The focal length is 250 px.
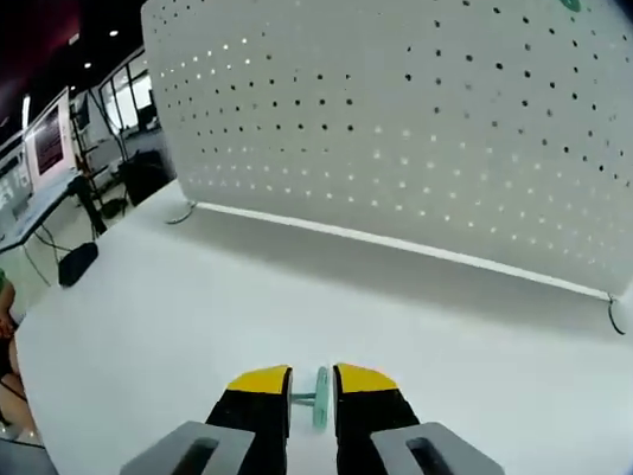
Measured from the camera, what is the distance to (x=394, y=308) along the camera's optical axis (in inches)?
8.13

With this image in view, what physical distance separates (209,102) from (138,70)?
5580mm

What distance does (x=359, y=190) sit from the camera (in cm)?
25.1

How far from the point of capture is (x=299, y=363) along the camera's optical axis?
0.569 feet

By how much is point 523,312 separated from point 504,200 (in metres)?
0.113

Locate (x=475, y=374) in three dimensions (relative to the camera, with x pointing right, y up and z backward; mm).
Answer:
(125, -105, -144)

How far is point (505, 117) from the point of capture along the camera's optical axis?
14.4 centimetres

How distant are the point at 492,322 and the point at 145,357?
32.3cm

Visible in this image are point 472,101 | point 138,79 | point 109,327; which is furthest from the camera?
point 138,79

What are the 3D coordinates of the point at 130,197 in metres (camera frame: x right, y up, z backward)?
(-2.000, 0.464, -2.149)

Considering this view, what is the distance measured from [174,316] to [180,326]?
1.6 centimetres

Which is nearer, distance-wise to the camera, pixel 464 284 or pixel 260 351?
pixel 260 351

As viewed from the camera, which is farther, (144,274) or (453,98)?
(144,274)

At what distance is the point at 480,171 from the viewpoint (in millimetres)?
182

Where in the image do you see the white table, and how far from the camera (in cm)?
[165, 334], 19.5 cm

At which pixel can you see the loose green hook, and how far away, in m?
[317,398], 0.138 m

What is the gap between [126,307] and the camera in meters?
0.221

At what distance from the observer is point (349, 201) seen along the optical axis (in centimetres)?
26.5

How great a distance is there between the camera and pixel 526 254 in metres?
0.199
